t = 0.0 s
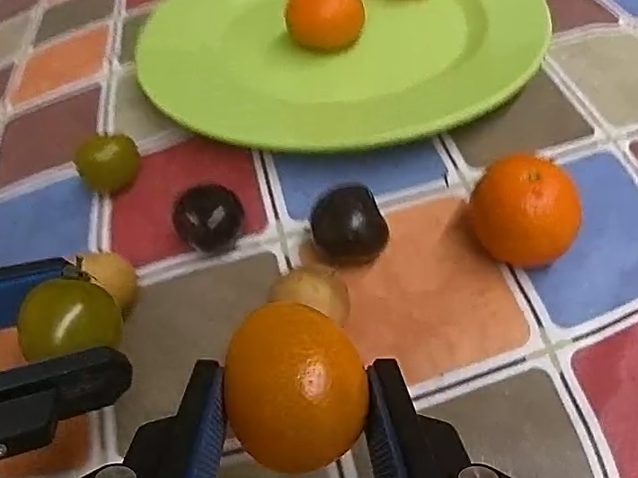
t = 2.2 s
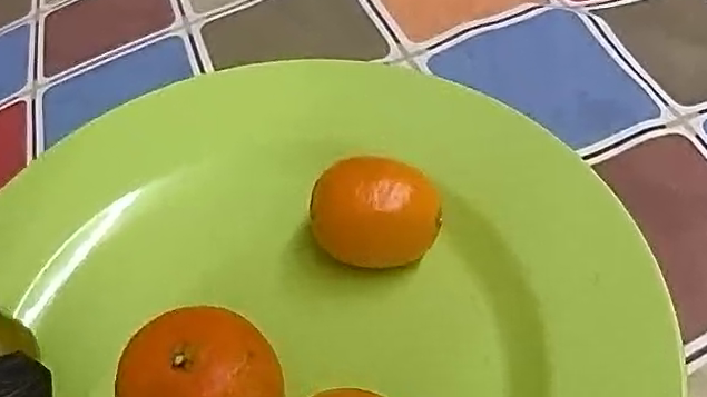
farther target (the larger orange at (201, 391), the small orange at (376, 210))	The small orange
